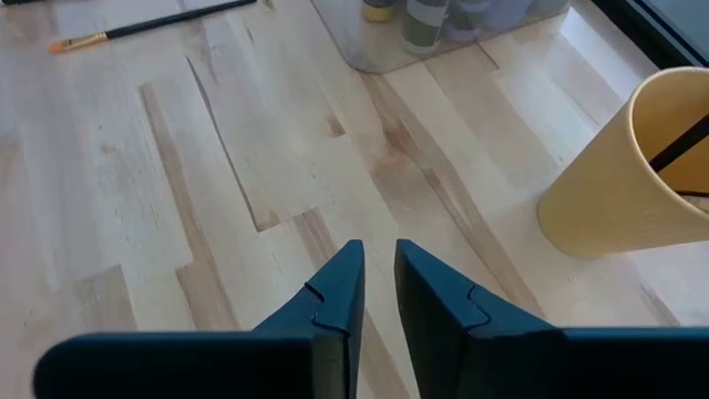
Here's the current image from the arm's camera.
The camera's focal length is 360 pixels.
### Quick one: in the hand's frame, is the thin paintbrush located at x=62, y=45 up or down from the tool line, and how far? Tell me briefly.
That's 68 millimeters up, gripper frame.

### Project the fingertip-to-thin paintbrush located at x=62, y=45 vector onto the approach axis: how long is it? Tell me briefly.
I'd say 225 millimeters.

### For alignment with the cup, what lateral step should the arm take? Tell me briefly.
That's 119 millimeters right.

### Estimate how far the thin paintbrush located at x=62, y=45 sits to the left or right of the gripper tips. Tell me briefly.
252 millimeters left or so.

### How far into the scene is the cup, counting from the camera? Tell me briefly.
The camera is 178 millimeters from the cup.

